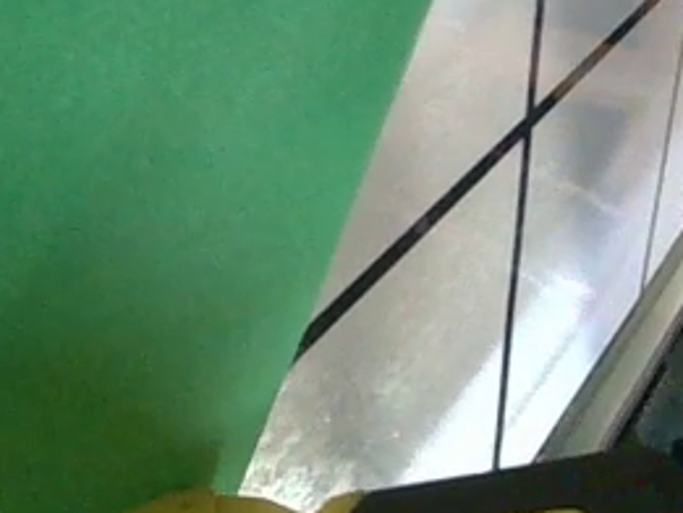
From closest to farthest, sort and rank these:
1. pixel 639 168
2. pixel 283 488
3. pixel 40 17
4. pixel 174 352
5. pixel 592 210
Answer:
pixel 40 17, pixel 174 352, pixel 283 488, pixel 592 210, pixel 639 168

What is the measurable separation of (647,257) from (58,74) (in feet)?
0.84

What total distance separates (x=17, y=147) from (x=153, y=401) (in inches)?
1.19

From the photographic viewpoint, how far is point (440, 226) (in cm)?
16.3

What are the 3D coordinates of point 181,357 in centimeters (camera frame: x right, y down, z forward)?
(-1.4, 0.9, 9.3)

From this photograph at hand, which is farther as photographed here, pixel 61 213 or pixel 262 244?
pixel 262 244

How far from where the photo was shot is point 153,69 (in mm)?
79

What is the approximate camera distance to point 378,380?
6.33 inches

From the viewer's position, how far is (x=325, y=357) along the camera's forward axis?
14.2cm

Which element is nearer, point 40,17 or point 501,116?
point 40,17

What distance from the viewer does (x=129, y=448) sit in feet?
0.30

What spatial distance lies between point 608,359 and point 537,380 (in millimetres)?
61

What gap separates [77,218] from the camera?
77 mm

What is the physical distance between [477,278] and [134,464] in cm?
10.4

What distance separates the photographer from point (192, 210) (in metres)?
0.09

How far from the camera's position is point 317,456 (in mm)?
150

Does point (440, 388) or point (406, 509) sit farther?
point (440, 388)

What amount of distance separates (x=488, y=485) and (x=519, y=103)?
0.249 ft

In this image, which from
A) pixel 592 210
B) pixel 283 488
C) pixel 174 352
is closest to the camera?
pixel 174 352

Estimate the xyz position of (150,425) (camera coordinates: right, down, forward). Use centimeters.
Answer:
(-1.7, 1.5, 9.2)

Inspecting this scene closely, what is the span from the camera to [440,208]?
161mm

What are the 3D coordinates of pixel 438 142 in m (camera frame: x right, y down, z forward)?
(0.014, -0.017, 0.154)

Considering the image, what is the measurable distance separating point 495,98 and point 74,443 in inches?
4.05
